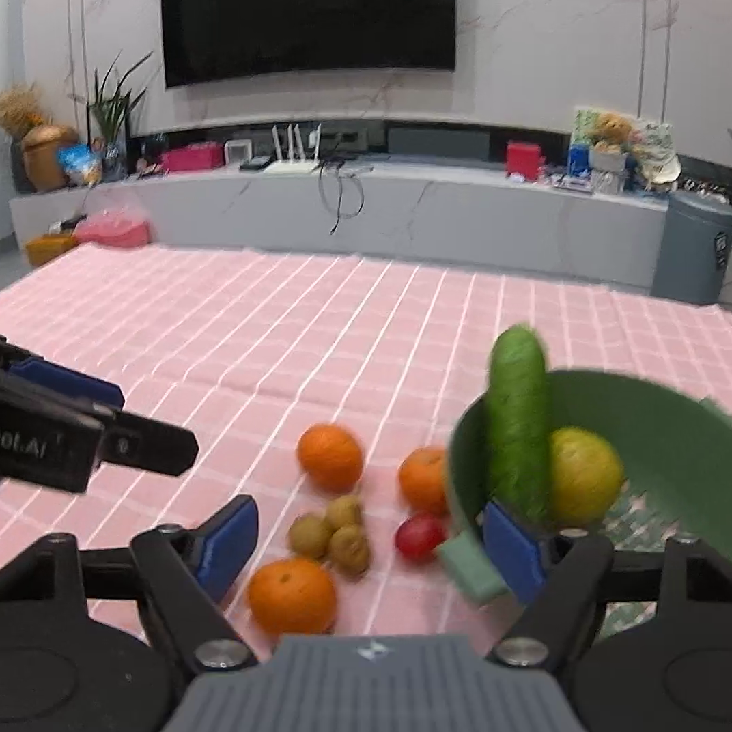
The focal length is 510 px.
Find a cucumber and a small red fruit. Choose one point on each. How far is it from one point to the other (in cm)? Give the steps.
Cucumber: pixel (518, 427), depth ~ 26.0 cm
Small red fruit: pixel (420, 537), depth ~ 28.1 cm
Offset in the image plane ~ 8.2 cm
Depth offset = 28.1 - 26.0 = 2.1 cm
Distance = sqrt(offset in the image plane**2 + depth offset**2) = sqrt(8.2**2 + 2.1**2) = 8.5 cm
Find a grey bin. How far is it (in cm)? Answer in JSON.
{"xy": [696, 246], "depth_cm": 131.9}
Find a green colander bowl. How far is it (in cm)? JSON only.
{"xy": [716, 457], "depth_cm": 26.8}
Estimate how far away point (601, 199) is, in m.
1.538
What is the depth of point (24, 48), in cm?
173.3
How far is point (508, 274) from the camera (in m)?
1.770
